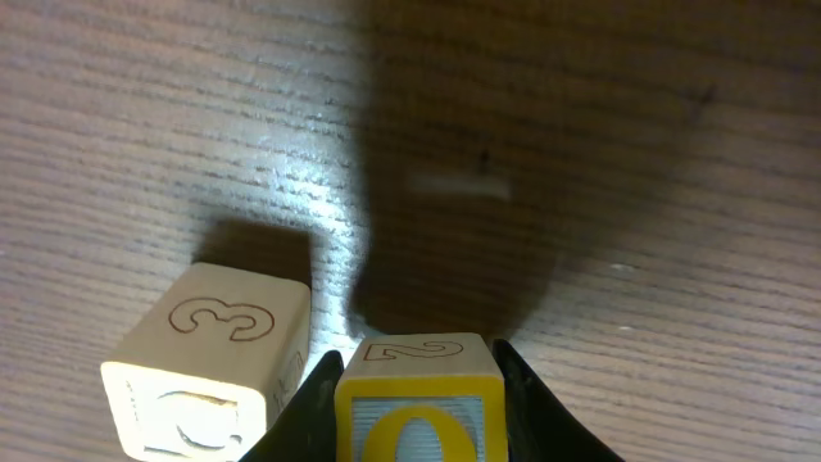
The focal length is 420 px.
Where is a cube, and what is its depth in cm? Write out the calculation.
Location: (420, 389)
Edges: (335, 397), (504, 397)
Size in the image = 504 - 335 = 169 px
Actual size ≈ 2.9 cm
Depth = focal length * actual size / size in the image = 420 * 2.9 / 169 = 7.2 cm
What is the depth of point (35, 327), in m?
0.114
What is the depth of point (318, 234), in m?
0.090
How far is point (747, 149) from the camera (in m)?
0.074
